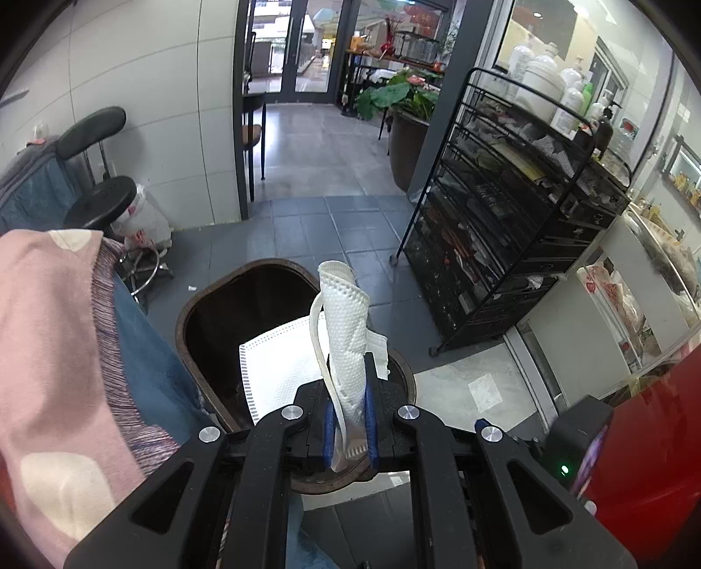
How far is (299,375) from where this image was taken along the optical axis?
14.6 centimetres

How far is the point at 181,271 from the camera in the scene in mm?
964

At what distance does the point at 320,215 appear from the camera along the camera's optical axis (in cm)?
131.4

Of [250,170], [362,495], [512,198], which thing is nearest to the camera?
[512,198]

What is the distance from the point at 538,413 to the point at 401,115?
1.80 m

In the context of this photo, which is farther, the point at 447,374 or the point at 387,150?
the point at 387,150

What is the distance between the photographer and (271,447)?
61 mm

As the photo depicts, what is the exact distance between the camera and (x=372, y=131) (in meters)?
2.73

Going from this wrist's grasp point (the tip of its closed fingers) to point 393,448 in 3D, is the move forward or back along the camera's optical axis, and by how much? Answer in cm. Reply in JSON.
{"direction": "back", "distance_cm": 6.4}

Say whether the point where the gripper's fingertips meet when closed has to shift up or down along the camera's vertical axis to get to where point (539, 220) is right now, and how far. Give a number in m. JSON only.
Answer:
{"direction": "up", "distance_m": 0.200}

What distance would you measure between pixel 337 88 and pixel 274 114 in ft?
3.80

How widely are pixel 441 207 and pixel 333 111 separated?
3.21 metres

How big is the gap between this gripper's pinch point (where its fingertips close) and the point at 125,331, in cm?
29.5

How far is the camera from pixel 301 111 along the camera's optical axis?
2.97 metres

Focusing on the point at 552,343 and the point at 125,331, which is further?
the point at 552,343

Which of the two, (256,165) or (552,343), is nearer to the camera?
(552,343)

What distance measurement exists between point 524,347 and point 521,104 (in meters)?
0.91

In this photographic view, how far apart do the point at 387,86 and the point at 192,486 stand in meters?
2.04

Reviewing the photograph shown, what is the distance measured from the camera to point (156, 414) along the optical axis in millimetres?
197

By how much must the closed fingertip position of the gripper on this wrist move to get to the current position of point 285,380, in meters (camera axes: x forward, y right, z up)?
(0.016, -0.038, -0.015)

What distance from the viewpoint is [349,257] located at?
3.804ft

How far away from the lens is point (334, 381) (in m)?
0.10

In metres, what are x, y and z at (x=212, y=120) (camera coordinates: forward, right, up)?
(0.764, -0.529, 0.661)

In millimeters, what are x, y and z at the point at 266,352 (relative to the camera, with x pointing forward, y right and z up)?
(156, -52, -36)

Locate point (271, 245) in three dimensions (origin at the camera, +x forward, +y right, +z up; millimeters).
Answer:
(1129, -350, 211)

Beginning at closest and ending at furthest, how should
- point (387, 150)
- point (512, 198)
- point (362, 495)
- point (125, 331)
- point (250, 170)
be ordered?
point (125, 331) → point (512, 198) → point (362, 495) → point (250, 170) → point (387, 150)

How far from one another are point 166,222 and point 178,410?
1.08 meters
